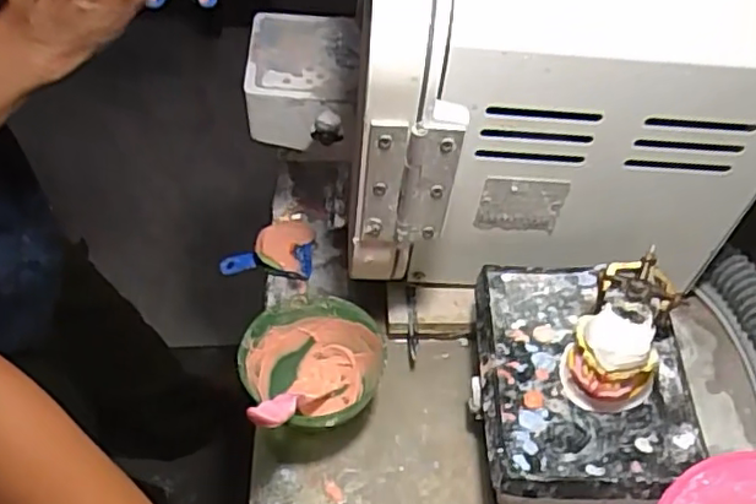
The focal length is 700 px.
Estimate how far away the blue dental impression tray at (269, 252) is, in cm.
74.1
